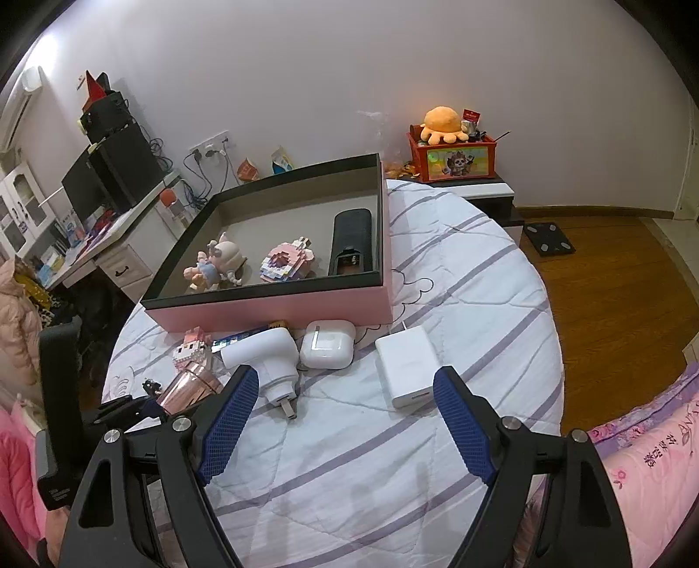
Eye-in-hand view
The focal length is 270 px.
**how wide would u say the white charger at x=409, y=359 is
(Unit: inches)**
1.5 inches, roughly.

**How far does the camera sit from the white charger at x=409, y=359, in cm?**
I'd say 17.8 centimeters.

